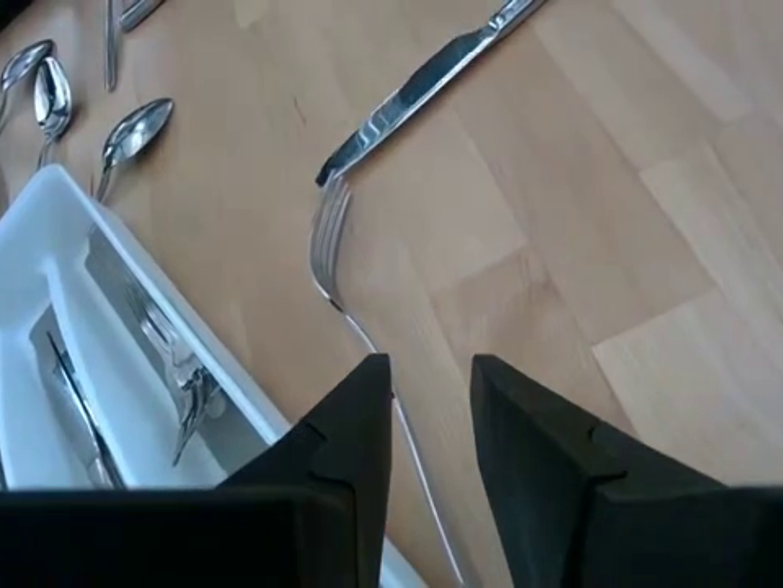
Q1. An instruction says 'move ___ from the slim shiny knife at (468, 46) to reach the fork at (330, 214)' in the camera's view. Which word would make it wrong, left or right?
A) right B) left
A1. A

Q2. To line the slim shiny knife at (468, 46) up horizontally with the fork at (330, 214) in the image, which way should it slide, right or left?
A) right B) left
A2. B

